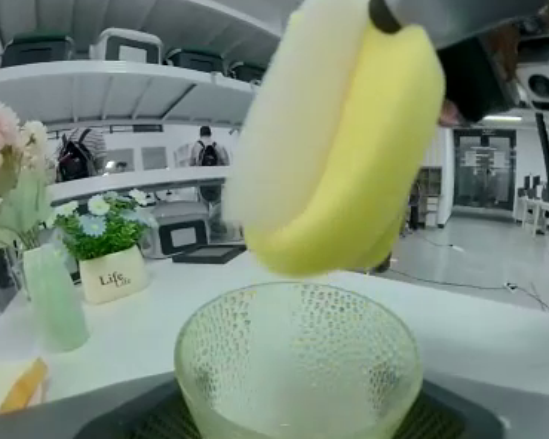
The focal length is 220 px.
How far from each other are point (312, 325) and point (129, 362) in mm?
211

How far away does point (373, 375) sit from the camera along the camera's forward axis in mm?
70

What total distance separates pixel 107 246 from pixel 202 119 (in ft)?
4.63

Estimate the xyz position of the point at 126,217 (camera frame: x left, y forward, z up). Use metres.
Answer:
(0.253, 0.358, 0.011)

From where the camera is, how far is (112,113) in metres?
1.10

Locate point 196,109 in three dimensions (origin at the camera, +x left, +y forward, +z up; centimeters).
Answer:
(46.4, 129.2, 66.5)

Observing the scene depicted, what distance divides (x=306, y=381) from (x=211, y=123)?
69.50 inches

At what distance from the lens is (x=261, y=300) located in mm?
92

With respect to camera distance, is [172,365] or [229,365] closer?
[229,365]

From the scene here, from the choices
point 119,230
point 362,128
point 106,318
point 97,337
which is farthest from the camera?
point 119,230

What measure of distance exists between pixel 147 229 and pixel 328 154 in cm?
42.7

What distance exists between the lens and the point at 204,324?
0.247 feet

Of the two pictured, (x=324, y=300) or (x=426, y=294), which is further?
(x=426, y=294)

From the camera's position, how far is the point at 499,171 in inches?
124.57

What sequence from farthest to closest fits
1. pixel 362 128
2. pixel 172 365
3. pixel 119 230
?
pixel 119 230, pixel 172 365, pixel 362 128

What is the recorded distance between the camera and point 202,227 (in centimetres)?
113.8

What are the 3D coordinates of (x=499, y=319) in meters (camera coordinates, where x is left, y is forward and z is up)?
(-0.259, 0.165, -0.104)

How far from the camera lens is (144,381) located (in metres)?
0.06

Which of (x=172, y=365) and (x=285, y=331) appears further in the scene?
(x=172, y=365)

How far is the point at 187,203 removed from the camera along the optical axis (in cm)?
112.5

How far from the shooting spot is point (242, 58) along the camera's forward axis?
118.7cm

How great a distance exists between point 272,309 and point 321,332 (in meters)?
0.03

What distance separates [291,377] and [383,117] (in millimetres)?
108
